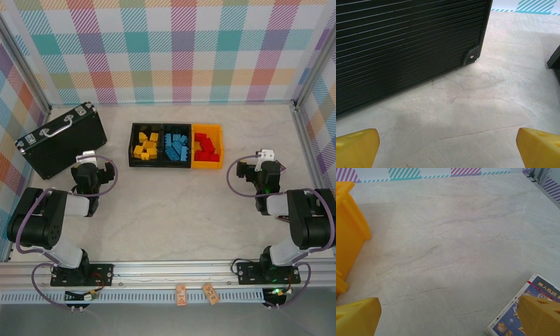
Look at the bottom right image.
- Taking pixel (x=410, y=241) as the reference, how far behind it is pixel (x=407, y=209) in depth? Measure in inches. Return JSON.
- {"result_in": 2.2}
- Say which is more distant from the camera: pixel (x=430, y=188) or pixel (x=479, y=308). Return JSON.
- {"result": "pixel (x=430, y=188)"}
- Which one's nearer, pixel (x=386, y=222) or pixel (x=451, y=196)? Return JSON.
- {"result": "pixel (x=386, y=222)"}
- How far apart are pixel (x=430, y=188) and pixel (x=451, y=196) in real space, point to point? Measure in inches. Return JSON.
- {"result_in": 2.4}
- I need to know: is pixel (x=528, y=302) over 6.8 inches from the camera? Return JSON.
- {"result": false}
- Find the distance between pixel (x=407, y=209) and pixel (x=479, y=308). Measure in inches. Return JSON.
- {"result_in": 8.9}
- Measure pixel (x=386, y=222) to pixel (x=410, y=241), straight line. Measure in inches. Return JSON.
- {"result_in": 2.8}
